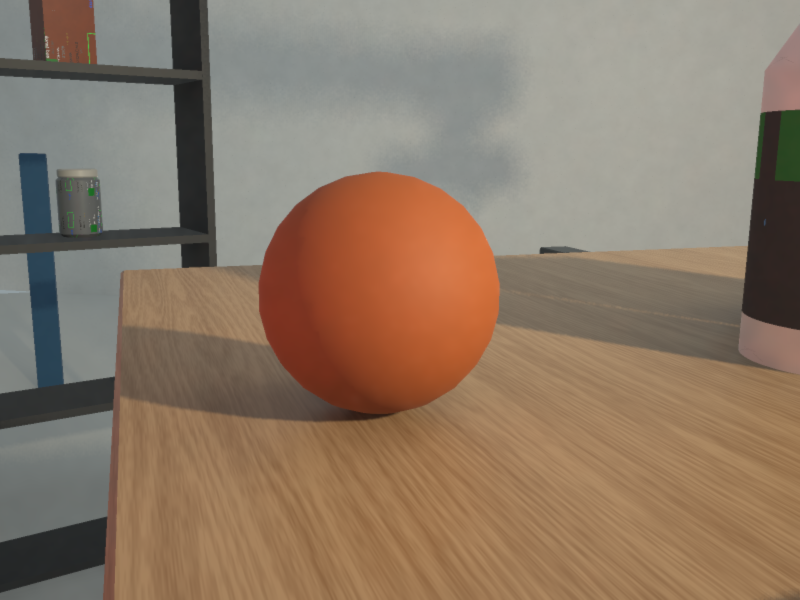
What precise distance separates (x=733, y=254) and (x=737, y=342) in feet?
0.945

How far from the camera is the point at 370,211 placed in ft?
0.621

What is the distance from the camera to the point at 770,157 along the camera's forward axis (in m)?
0.263

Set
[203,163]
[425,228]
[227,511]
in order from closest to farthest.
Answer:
[227,511] < [425,228] < [203,163]

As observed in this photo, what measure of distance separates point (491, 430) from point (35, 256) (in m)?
2.560

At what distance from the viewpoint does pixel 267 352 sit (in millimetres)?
282

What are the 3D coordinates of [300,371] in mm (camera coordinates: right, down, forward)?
(-26, 18, 199)

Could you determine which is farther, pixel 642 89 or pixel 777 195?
pixel 642 89

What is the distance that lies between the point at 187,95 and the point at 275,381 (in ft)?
4.550

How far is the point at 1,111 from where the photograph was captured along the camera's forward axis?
4.095 m

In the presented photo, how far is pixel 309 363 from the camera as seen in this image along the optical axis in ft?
0.636

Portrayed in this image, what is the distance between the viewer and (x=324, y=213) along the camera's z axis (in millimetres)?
193

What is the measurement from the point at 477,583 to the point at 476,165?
361.4 centimetres

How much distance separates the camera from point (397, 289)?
18.3cm

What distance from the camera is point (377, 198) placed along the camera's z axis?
19.2 centimetres

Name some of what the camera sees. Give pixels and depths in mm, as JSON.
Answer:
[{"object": "ball", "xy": [379, 293], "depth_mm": 183}]

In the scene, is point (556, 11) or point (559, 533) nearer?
point (559, 533)

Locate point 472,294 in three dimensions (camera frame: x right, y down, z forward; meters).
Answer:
(0.018, -0.001, 0.193)
